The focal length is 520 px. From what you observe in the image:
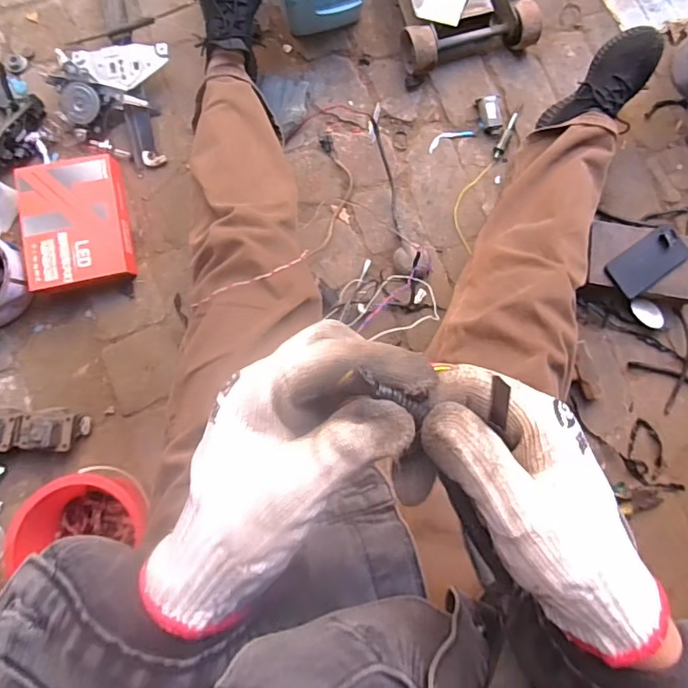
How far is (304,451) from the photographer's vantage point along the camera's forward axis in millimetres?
232

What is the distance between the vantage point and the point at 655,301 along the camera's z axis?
0.940 metres

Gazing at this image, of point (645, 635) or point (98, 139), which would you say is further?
point (98, 139)

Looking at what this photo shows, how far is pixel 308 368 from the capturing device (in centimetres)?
23.6

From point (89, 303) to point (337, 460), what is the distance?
81.7cm

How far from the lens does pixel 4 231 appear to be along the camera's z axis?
0.897 meters

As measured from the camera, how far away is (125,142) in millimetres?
902

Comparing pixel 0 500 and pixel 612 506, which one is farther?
pixel 0 500

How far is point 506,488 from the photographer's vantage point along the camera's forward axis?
0.227 metres

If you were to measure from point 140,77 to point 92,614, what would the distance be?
2.833 feet

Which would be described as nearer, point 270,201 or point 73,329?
point 270,201

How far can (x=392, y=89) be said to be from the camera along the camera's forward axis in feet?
2.998

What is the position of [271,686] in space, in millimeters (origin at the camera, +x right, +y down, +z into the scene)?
(-23, 110, 202)

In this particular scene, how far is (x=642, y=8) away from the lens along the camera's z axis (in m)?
0.899

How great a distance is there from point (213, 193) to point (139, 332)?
0.329 m

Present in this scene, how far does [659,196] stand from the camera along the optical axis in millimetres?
927

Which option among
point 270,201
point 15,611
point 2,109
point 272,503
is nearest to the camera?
point 272,503

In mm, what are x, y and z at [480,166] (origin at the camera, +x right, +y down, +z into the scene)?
(260, -340, 920)

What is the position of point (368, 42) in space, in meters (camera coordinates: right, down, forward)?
(0.048, -0.584, 0.905)

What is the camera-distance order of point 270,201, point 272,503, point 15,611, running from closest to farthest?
point 272,503, point 15,611, point 270,201

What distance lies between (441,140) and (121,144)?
586mm

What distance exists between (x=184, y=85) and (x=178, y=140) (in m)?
0.106

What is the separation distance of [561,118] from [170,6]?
759 mm
